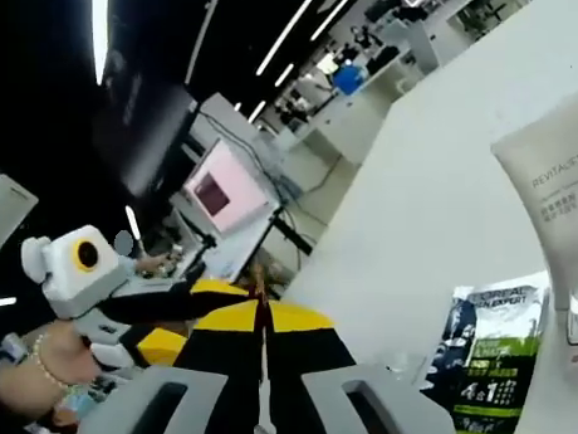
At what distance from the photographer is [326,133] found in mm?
2973

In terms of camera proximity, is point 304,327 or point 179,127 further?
point 179,127

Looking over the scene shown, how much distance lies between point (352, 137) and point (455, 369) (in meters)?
2.86

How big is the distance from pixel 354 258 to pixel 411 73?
2478mm

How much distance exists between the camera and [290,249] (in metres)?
2.17

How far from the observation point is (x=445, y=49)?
150.7 centimetres

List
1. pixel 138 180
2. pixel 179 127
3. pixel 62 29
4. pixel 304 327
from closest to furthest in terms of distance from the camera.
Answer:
1. pixel 304 327
2. pixel 179 127
3. pixel 138 180
4. pixel 62 29

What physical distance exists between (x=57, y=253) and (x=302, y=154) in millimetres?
3746

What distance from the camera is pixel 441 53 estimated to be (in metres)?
1.52

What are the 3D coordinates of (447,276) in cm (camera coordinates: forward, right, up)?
(28.6, 19.9, -7.9)

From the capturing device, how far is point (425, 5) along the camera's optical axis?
9.988 feet

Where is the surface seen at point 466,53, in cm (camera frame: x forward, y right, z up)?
(66.6, 66.7, 55.4)

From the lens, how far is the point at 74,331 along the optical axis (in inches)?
6.41

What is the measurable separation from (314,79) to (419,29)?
9.786ft

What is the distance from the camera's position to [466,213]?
32.5 centimetres

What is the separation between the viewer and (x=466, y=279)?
256mm

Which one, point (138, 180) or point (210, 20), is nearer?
point (138, 180)

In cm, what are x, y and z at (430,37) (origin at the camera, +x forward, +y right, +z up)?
(154.5, 118.3, 137.1)

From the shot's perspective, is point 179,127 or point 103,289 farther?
point 179,127

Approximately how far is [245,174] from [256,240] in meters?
0.18

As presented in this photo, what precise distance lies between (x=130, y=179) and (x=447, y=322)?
1.03m

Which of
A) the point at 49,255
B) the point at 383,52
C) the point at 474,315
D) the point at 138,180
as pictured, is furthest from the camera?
the point at 383,52

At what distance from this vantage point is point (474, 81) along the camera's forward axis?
520mm
